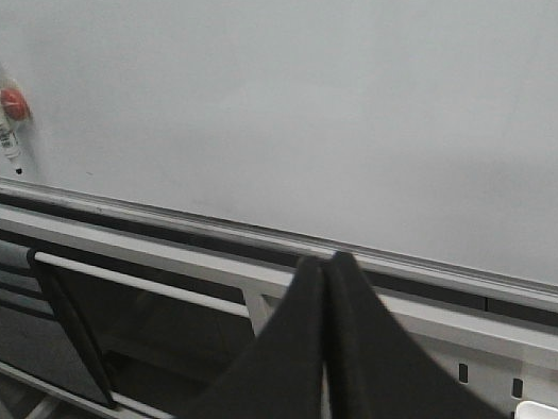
| axial distance tip to the rail seen at <462, 271> | 0.201m |
| the rail seen at <462, 271> left-right offset | right: 0.093m |
